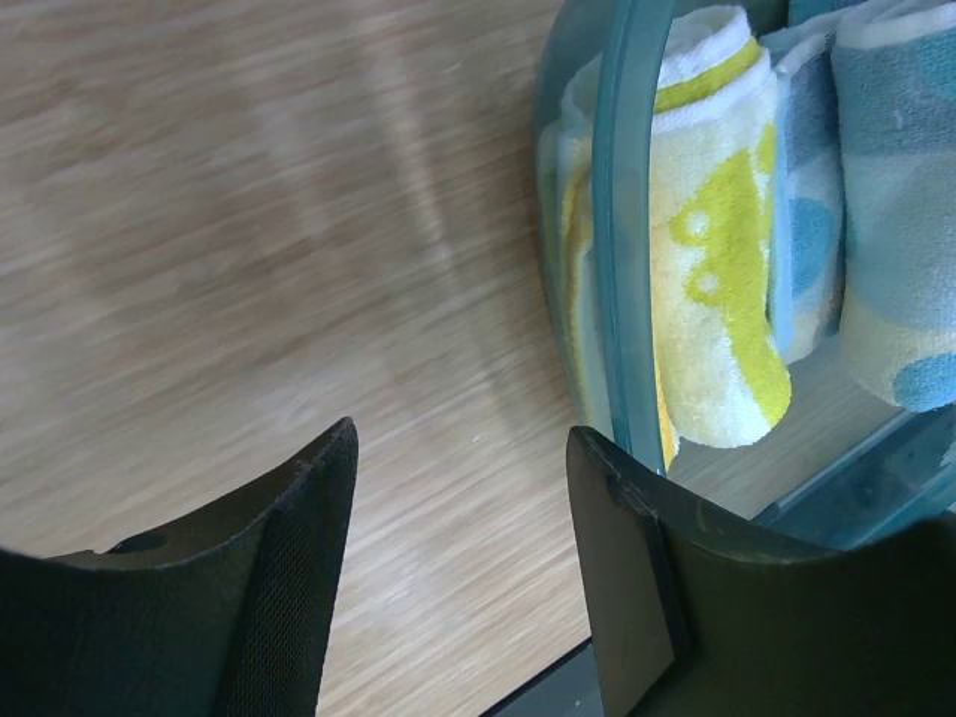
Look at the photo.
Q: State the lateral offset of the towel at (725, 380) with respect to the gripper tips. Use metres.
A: Right by 0.076 metres
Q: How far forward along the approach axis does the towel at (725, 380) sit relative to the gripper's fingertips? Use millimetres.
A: 24 millimetres
